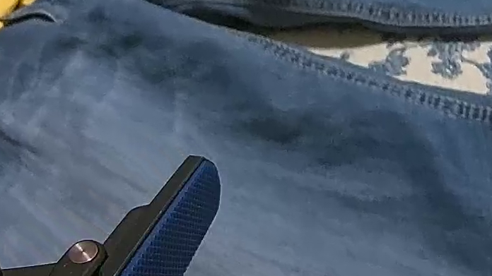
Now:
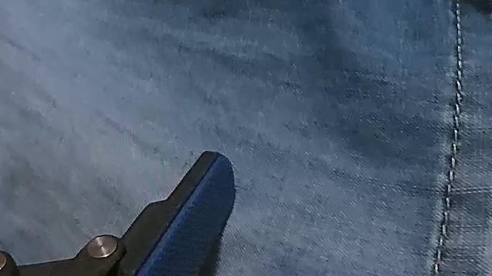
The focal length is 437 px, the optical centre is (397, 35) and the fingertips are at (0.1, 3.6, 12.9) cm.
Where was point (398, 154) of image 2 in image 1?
out of view
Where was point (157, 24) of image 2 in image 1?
[273, 167]
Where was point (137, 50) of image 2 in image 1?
[256, 188]
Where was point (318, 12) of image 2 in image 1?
[422, 161]
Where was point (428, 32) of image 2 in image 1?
out of view
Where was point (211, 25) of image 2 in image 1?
[327, 170]
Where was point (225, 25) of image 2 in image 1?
[341, 171]
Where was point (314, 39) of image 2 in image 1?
[422, 183]
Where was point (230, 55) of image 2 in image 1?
[351, 196]
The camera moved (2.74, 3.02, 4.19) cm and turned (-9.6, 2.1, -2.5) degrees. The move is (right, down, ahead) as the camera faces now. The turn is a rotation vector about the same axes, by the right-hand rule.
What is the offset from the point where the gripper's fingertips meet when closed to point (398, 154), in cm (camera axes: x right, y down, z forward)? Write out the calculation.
In image 1: out of view, so can't triangulate
Depth ≈ 11.4 cm
Right of the camera = (x − centre x) × depth / focal length = (398 − 397) × 11.4 / 437 = 0.0 cm
Down from the camera = (y − centre y) × depth / focal length = (154 − 35) × 11.4 / 437 = 3.1 cm
Offset = (right, down, depth) − fingertips = (0.0, 3.1, 11.4) − (0.1, 3.6, 12.9) = (-0.1, -0.5, -1.5) cm
Between the fingers? yes
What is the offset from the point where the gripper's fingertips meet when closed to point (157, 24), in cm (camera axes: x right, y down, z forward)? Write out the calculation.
In image 1: (273, 167)
Lens distortion: too large to triangulate
Depth ≈ 14.6 cm
Right of the camera ≈ -9.0 cm
Down from the camera ≈ -0.4 cm
Offset = (right, down, depth) − fingertips = (-9.0, -0.4, 14.6) − (0.1, 3.6, 12.9) = (-9.1, -4.0, 1.7) cm
Between the fingers? no
